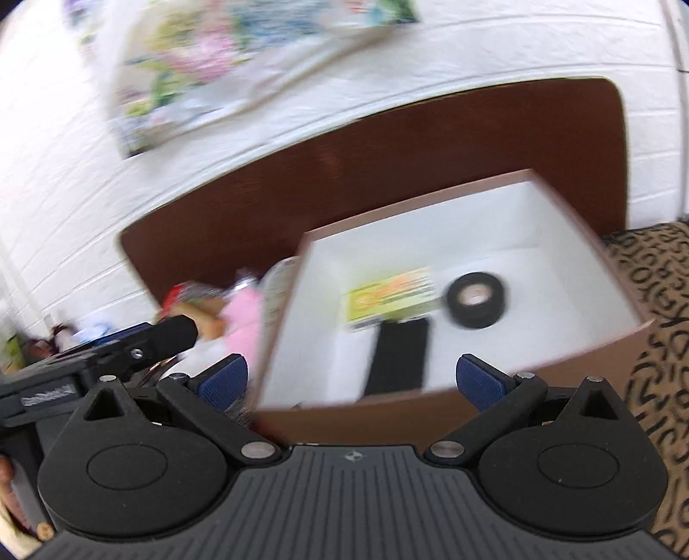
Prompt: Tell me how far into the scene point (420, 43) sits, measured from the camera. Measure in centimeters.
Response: 31.0

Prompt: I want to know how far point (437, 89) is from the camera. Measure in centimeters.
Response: 34.3

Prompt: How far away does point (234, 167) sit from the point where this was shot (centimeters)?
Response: 40.3

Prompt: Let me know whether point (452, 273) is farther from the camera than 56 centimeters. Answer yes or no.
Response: no

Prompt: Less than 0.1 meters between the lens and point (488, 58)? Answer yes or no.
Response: no

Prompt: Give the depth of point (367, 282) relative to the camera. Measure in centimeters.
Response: 45.9

